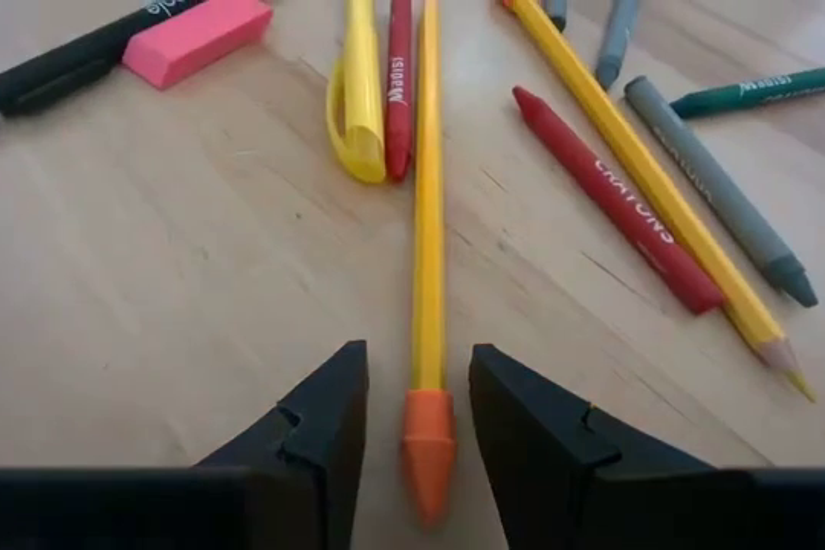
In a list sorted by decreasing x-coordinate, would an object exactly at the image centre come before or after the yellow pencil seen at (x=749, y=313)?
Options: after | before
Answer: after
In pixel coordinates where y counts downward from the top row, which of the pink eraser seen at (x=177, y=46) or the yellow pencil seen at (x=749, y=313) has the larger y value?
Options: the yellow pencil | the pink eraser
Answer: the yellow pencil
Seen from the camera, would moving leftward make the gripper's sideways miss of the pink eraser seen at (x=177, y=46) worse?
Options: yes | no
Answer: no
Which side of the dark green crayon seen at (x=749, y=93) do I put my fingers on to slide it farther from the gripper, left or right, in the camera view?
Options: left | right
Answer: left
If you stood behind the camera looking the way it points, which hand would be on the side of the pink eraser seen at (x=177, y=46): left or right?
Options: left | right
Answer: left
